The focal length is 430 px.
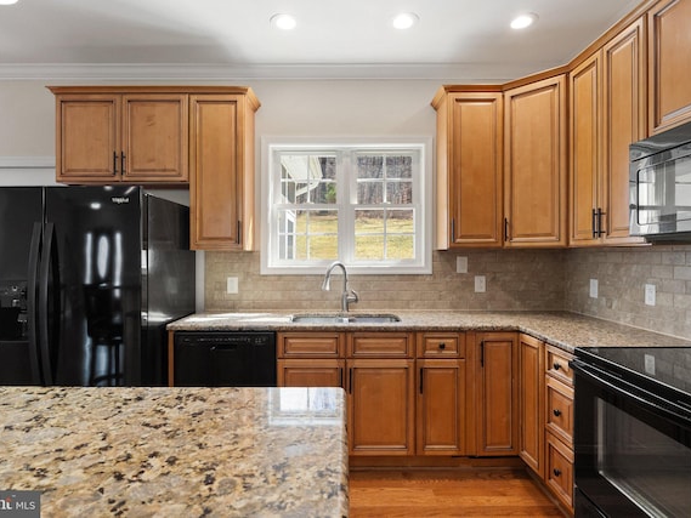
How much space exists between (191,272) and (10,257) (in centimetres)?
105

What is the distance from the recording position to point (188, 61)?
3.08 m

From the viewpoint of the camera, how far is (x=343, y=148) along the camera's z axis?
10.8 ft

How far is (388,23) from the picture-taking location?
2.61 metres

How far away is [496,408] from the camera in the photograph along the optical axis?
257 centimetres

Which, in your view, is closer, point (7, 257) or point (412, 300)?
point (7, 257)

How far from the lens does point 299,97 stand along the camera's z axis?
3.21 meters

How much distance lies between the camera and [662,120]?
1.81 meters

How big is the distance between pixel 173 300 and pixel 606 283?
2735mm

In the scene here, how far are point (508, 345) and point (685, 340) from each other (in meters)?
0.84

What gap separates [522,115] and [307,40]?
1.47 metres

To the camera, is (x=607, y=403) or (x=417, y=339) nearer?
(x=607, y=403)

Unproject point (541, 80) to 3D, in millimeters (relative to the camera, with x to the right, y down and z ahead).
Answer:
(1216, -1110, 2679)

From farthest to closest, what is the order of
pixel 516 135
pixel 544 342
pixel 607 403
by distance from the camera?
pixel 516 135, pixel 544 342, pixel 607 403

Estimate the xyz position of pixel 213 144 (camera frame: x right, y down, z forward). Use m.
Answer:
(-0.88, -0.76, 2.85)

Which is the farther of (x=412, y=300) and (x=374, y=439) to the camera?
(x=412, y=300)

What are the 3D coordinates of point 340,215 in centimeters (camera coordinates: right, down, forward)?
(-4, -33, 329)

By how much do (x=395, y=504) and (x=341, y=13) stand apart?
2772 millimetres

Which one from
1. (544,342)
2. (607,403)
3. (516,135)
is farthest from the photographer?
(516,135)

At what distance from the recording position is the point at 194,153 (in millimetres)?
2844

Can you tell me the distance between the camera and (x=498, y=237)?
284cm

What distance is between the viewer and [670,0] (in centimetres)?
177

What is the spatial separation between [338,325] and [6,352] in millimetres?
1795
